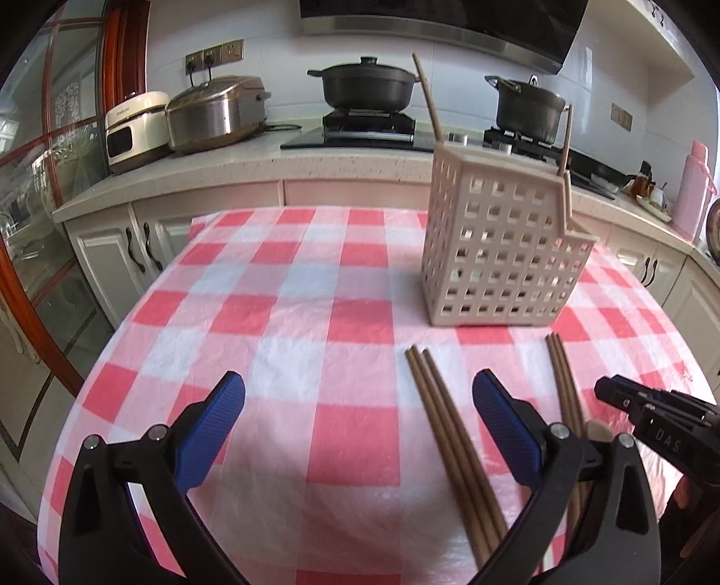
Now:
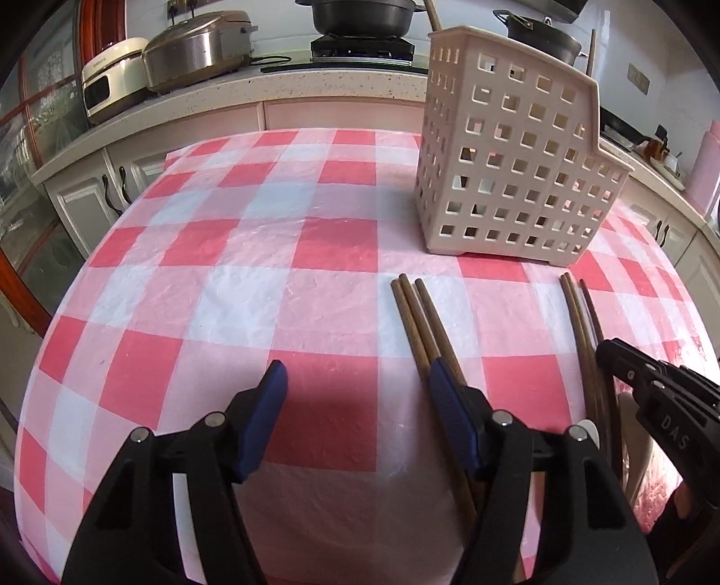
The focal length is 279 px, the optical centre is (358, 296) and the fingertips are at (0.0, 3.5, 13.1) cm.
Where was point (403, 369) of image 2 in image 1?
[416, 415]
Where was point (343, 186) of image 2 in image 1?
[361, 268]
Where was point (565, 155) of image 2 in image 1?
[538, 242]
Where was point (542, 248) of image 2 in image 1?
[523, 315]
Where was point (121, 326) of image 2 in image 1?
[178, 381]
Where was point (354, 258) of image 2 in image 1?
[376, 333]
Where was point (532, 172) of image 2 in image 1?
[511, 259]
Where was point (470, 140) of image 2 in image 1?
[464, 243]
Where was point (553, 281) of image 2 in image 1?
[534, 340]
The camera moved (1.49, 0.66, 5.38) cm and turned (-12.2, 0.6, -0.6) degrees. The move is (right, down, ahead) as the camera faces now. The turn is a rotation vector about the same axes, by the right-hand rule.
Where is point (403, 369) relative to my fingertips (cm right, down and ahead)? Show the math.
Match in image 1: (416, 415)
Lens distortion: too large to triangulate
Depth ≈ 13.4 cm
Right of the camera = (x - centre x) × depth / focal length = (403 - 358) × 13.4 / 279 = 2.2 cm
Down from the camera = (y - centre y) × depth / focal length = (369 - 296) × 13.4 / 279 = 3.5 cm
From the fingertips = (right, down, depth) - fingertips = (2.2, 3.5, 13.4) - (0.0, 3.5, 13.1) = (2.2, 0.0, 0.3) cm
Between the fingers? maybe
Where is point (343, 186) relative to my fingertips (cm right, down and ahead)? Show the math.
Match in image 1: (361, 268)
Lens distortion: too large to triangulate
Depth ≈ 24.5 cm
Right of the camera ≈ -1.5 cm
Down from the camera ≈ -10.3 cm
From the fingertips = (right, down, depth) - fingertips = (-1.5, -10.3, 24.5) - (0.0, 3.5, 13.1) = (-1.5, -13.8, 11.4) cm
Between the fingers? no
